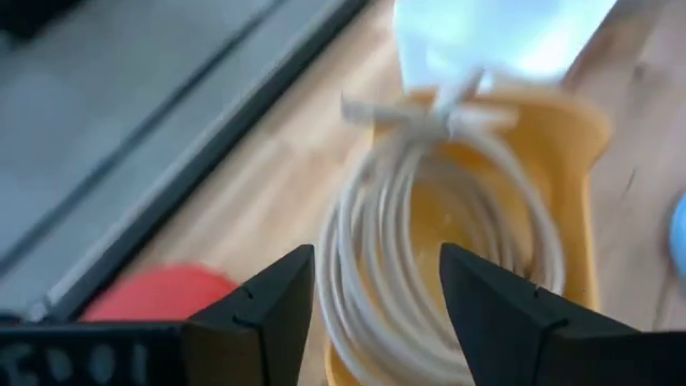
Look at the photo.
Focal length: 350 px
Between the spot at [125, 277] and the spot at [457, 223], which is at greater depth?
The spot at [125, 277].

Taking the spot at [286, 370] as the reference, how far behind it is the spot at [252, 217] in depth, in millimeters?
Close to 228 millimetres.

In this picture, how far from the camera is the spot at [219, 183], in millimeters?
Its depth is about 323 millimetres.

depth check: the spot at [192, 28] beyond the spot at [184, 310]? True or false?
true

